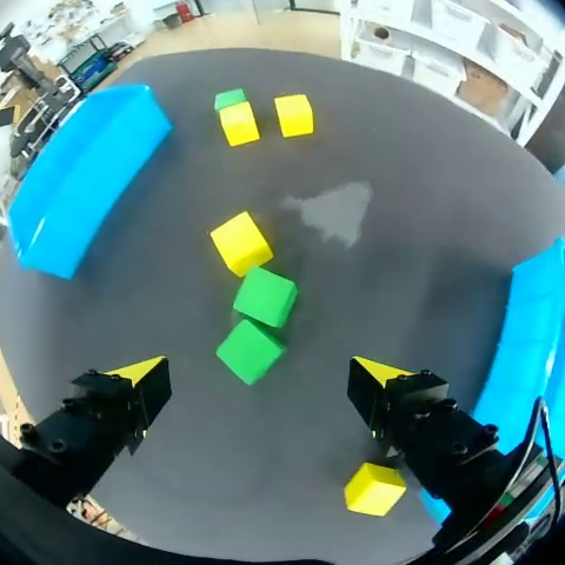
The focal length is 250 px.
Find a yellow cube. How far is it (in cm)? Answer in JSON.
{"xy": [243, 243], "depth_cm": 16.0}
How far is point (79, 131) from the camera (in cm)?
24.2
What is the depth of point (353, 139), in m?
0.20
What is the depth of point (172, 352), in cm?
18.0
